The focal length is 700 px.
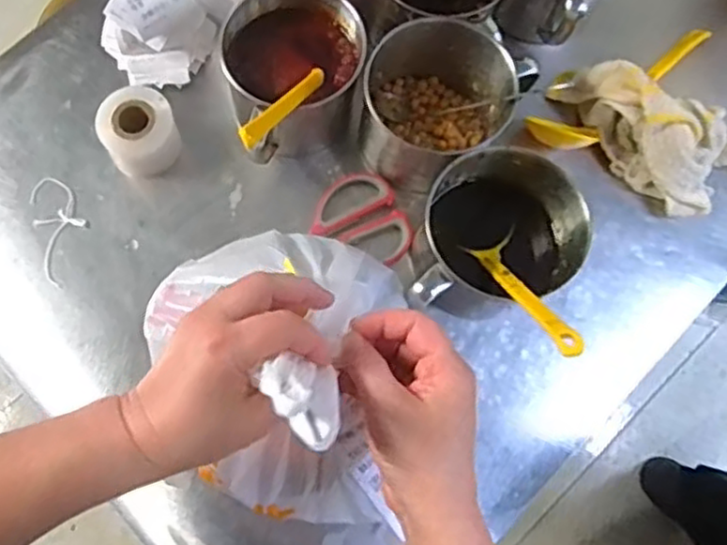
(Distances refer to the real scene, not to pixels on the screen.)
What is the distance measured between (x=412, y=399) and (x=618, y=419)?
1048 mm

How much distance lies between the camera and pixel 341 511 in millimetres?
481

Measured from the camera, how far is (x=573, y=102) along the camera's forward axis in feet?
2.08

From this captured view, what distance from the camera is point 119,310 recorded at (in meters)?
0.57

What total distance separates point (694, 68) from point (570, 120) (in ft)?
0.51

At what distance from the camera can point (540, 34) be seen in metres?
0.64

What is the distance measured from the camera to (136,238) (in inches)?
22.81

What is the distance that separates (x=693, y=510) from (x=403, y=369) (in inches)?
41.01

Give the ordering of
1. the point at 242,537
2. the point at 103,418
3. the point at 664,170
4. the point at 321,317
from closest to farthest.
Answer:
the point at 103,418 < the point at 321,317 < the point at 242,537 < the point at 664,170

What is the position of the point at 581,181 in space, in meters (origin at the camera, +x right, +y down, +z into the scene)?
(0.182, -0.079, 0.621)

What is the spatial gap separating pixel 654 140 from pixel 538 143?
0.09m

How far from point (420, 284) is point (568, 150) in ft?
0.68

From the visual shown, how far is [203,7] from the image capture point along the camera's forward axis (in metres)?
0.60

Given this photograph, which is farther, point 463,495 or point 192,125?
point 192,125

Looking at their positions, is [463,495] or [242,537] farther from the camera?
[242,537]

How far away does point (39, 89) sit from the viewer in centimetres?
60.0

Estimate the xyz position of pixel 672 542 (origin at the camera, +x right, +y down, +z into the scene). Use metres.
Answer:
(0.514, 0.452, 1.319)

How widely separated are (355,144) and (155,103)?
181 mm

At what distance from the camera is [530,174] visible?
53.4 cm

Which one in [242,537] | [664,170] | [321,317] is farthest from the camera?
[664,170]

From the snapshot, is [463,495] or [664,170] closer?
[463,495]

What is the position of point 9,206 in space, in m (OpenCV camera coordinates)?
(-0.310, -0.057, 0.580)

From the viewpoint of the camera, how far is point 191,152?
1.975 ft
